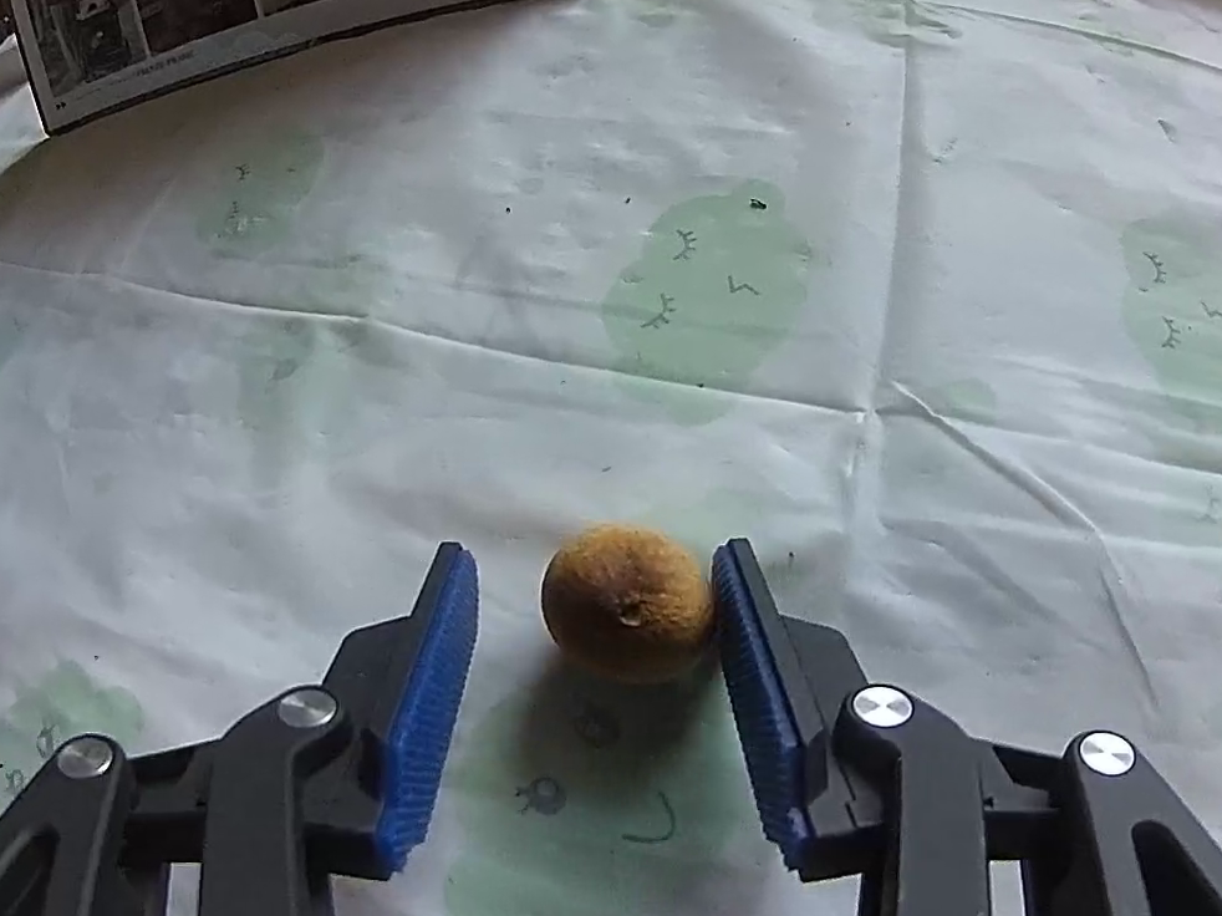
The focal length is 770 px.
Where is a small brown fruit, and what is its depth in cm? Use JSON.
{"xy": [625, 599], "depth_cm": 10.7}
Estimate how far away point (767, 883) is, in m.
0.10
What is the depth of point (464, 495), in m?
0.15
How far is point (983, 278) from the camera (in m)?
0.16
